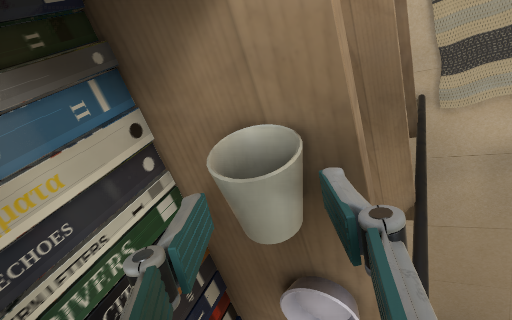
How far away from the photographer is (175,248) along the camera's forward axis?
0.433ft

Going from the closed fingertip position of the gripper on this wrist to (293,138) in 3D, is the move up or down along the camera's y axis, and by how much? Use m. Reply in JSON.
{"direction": "up", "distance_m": 0.042}

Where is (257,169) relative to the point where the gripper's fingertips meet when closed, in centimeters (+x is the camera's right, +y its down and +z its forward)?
(-0.4, -2.2, 5.9)

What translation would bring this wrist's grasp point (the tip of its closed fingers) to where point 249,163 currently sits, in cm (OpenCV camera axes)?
(-0.9, -2.6, 5.5)

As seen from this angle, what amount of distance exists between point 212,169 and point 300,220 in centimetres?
7.2

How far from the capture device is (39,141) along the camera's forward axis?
0.625 ft

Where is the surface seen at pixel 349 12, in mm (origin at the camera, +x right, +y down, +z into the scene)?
(141, -223, 475)

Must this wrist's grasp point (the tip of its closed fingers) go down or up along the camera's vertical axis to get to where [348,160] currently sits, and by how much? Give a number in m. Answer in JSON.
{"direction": "up", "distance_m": 0.029}

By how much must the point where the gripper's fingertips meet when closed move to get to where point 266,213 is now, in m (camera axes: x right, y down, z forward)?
(0.002, 0.003, 0.017)

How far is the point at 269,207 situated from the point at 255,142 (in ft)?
0.18

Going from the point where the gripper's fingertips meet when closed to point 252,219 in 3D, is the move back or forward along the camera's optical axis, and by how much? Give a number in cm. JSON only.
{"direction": "forward", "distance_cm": 2.3}

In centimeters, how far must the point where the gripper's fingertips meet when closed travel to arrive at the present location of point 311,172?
6.3

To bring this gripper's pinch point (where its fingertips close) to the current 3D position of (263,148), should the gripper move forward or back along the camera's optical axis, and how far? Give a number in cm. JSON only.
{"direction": "forward", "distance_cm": 5.1}

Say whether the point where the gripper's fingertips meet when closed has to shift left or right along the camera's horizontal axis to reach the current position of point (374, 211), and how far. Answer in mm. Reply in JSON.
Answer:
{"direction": "right", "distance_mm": 41}

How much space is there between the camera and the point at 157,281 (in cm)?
11.7

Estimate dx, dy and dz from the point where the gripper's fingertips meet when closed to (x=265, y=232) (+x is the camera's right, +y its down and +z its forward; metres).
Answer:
(0.001, 0.017, 0.031)

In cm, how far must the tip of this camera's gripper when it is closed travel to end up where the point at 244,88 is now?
8.4

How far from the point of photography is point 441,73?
94.6 cm

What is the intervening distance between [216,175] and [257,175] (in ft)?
0.19

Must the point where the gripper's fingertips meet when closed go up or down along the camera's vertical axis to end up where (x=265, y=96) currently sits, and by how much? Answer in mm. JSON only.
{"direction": "up", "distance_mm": 70}
